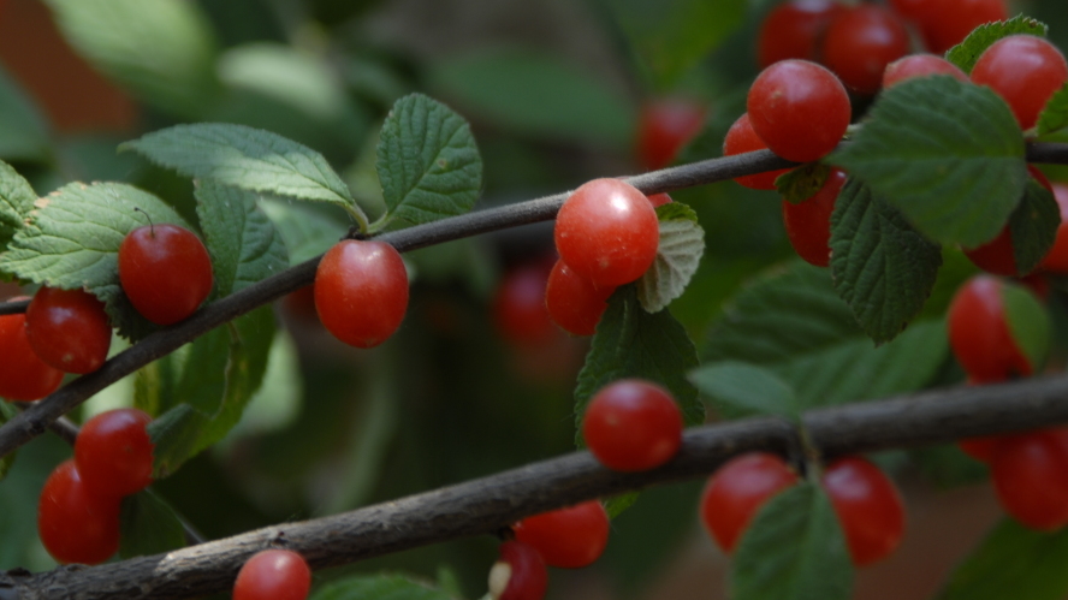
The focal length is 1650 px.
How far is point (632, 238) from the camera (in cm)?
17.7
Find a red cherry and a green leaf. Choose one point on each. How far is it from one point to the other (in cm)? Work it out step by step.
Red cherry: pixel (76, 520), depth ≈ 19.7 cm
Green leaf: pixel (244, 162), depth ≈ 18.7 cm
Offset in the image plane ≈ 4.8 cm
Depth offset = 19.7 − 18.7 = 1.0 cm
Straight-line distance = √(offset in the image plane² + depth offset²) = √(4.8² + 1.0²) = 4.9 cm
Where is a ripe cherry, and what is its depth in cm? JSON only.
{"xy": [865, 508], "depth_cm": 17.0}
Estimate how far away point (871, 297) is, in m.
0.180
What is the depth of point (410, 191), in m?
0.194
